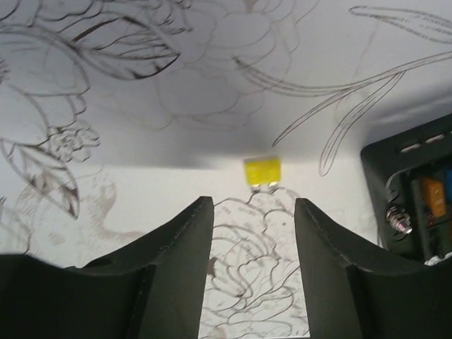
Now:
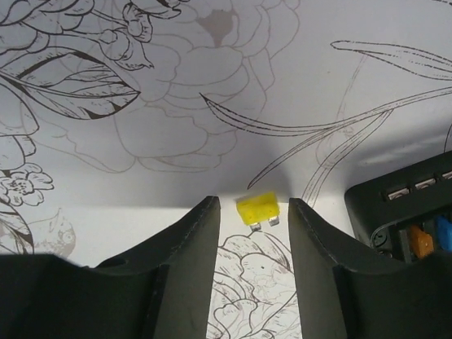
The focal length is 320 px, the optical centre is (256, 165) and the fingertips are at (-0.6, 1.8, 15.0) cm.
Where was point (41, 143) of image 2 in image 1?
[91, 101]
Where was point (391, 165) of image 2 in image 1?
[404, 124]
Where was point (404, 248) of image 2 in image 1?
[416, 198]
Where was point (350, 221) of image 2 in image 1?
[365, 176]
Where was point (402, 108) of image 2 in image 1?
[414, 70]
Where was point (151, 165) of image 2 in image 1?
[186, 124]
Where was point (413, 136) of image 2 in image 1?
[424, 97]
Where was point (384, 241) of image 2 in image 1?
[398, 195]
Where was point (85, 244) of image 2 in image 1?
[124, 198]
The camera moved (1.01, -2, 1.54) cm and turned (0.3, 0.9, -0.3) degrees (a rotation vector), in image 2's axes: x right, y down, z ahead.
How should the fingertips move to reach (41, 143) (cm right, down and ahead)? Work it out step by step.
Match in image 1: (91, 101)
Lens distortion: small
Corrected for the turn = (91, 101) rotated by (-0.3, -0.9, 0.3) degrees = (85, 101)
Shift in x = 85 - 41 = 44 px
Pixels from centre = 85 - 256 = -171 px
Depth = (focal length * move right - pixels from centre * move ahead) / shift = (320 * 1.01 - (-171) * 1.54) / 44 = (323.2 - (-263.34)) / 44 = 586.54 / 44 = 13.3 cm
Right of the camera = (x - centre x) * depth / focal length = (41 - 256) * 13.3 / 320 = -8.9 cm
Down from the camera = (y - centre y) * depth / focal length = (143 - 165) * 13.3 / 320 = -0.9 cm
From the fingertips = (right, down, depth) - fingertips = (-8.9, -0.9, 13.3) - (-0.6, 1.8, 15.0) = (-8.3, -2.7, -1.7) cm
Between the fingers? no
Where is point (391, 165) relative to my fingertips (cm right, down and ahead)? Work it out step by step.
Match in image 1: (404, 124)
Lens distortion: small
Corrected for the turn = (404, 124) rotated by (-0.3, -0.9, 0.3) degrees = (398, 127)
Shift in y = 127 - 165 = -38 px
Pixels from centre = 127 - 165 = -38 px
Depth = (focal length * move down - pixels from centre * move ahead) / shift = (320 * (-2) - (-38) * 1.54) / (-38) = (-640 - (-58.52)) / (-38) = -581.48 / (-38) = 15.3 cm
Right of the camera = (x - centre x) * depth / focal length = (391 - 256) * 15.3 / 320 = 6.5 cm
Down from the camera = (y - centre y) * depth / focal length = (165 - 165) * 15.3 / 320 = 0.0 cm
From the fingertips = (right, down, depth) - fingertips = (6.5, 0.0, 15.3) - (-0.6, 1.8, 15.0) = (7.1, -1.8, 0.3) cm
Between the fingers? no
